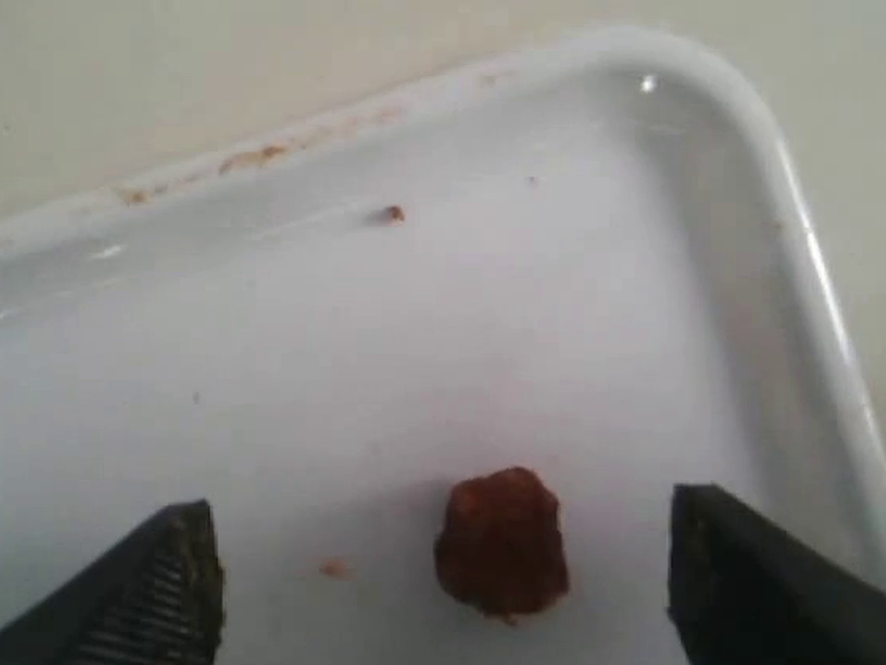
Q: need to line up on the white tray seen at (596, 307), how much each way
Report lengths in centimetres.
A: Right 3.0 cm, up 2.7 cm
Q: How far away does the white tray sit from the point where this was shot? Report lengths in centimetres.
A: Around 14.7 cm
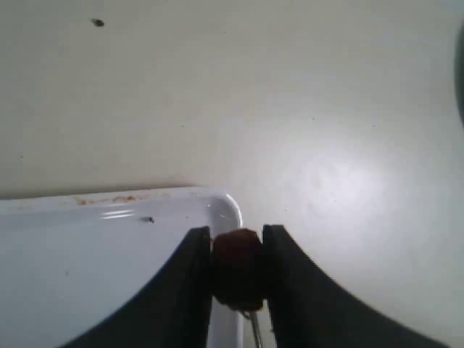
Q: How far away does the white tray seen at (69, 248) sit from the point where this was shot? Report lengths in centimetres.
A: Around 18.9 cm
